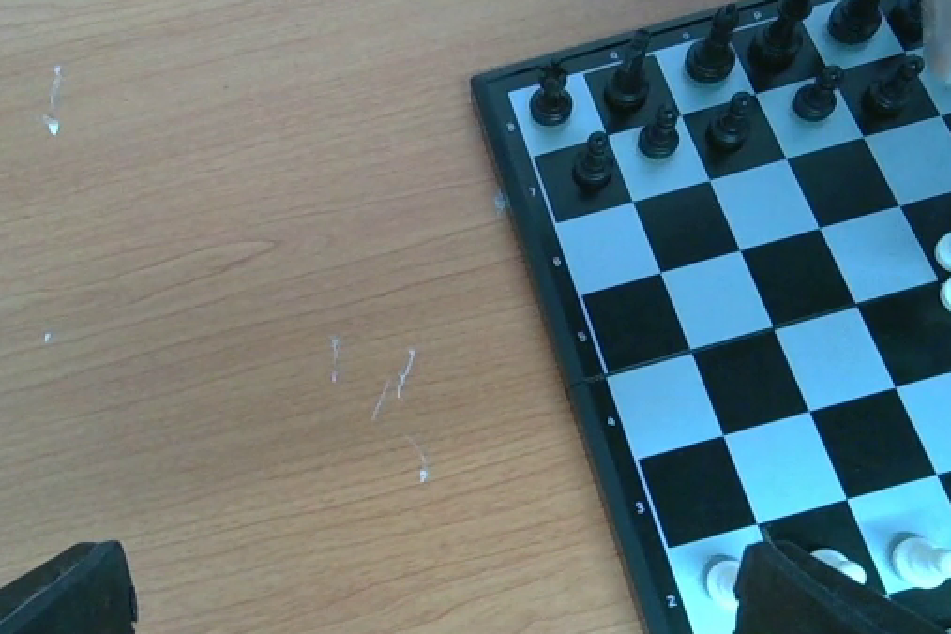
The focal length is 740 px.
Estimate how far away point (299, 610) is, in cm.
27.2
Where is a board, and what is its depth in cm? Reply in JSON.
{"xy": [775, 381], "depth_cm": 26.3}
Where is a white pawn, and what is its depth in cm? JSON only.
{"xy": [925, 565], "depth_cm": 23.3}
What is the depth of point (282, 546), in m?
0.28
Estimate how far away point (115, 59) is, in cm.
36.1
